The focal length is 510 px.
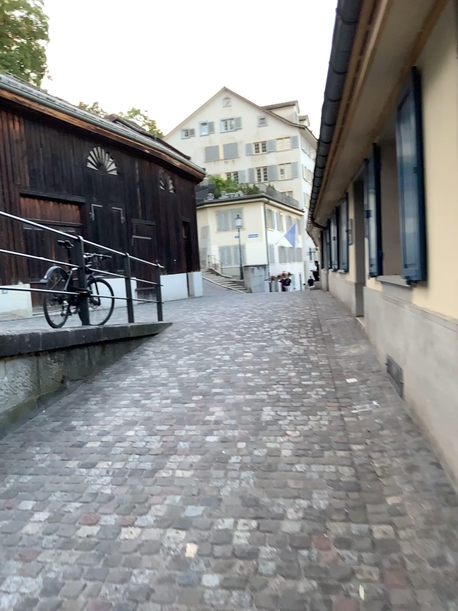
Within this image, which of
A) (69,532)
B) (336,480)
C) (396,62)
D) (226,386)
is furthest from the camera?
(226,386)

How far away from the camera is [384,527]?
2.36m

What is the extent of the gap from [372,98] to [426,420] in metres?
2.36

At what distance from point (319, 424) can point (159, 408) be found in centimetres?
133

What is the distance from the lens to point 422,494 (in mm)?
2598

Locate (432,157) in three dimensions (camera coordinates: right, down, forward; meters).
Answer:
(1.10, -0.76, 2.75)

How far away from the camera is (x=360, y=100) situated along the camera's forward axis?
155 inches

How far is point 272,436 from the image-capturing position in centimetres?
349

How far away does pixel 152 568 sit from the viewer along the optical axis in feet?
7.16

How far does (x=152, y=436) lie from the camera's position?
3598 millimetres

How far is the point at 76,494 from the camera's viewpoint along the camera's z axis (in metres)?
2.86

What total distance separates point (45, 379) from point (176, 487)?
2088 mm

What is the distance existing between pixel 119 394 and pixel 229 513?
7.53 ft

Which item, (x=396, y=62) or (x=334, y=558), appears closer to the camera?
(x=334, y=558)

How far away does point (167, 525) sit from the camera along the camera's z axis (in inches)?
98.3

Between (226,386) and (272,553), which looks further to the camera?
(226,386)

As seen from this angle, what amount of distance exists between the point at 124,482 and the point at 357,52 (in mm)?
2954

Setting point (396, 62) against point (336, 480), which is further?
point (396, 62)

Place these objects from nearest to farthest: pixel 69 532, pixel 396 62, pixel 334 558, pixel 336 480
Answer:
pixel 334 558 < pixel 69 532 < pixel 336 480 < pixel 396 62

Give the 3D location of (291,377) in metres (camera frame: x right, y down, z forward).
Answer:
(0.61, 0.76, 4.95)

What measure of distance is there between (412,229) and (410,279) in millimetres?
313

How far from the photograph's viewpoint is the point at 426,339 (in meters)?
3.06

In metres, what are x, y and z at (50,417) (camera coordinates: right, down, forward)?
(-1.43, 0.96, 4.10)
